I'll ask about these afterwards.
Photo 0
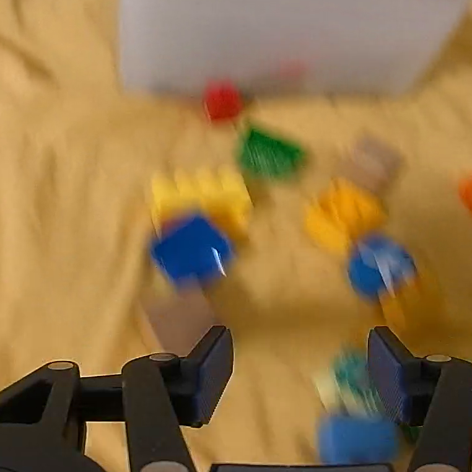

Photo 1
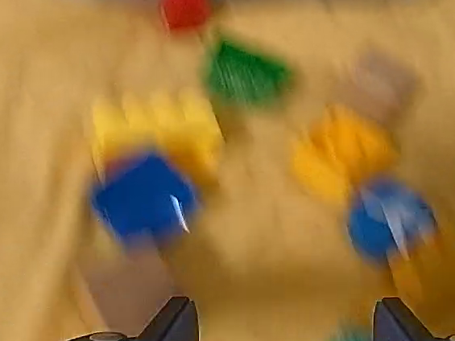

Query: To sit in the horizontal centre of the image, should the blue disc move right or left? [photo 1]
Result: left
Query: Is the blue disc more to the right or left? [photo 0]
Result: right
